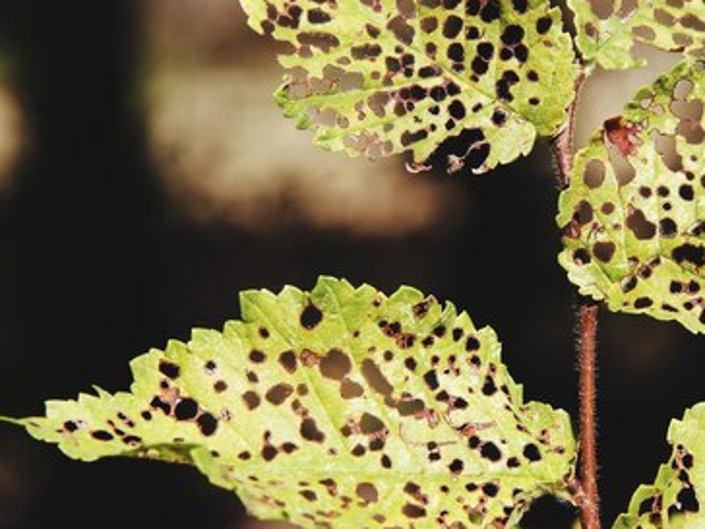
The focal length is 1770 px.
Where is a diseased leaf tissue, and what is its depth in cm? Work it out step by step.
Location: (343, 427)
Endpoints: (26, 419), (568, 469)
Size in pixels = √((568 - 26)² + (469 - 419)²) = 544 px
True size ≈ 8.3 cm
Depth = focal length × true size / size in pixels = 1770 × 8.3 / 544 = 27.0 cm
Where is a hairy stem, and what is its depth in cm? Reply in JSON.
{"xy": [583, 363], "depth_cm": 28.3}
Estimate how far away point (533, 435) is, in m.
0.282
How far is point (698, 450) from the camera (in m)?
0.283
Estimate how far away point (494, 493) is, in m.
0.276
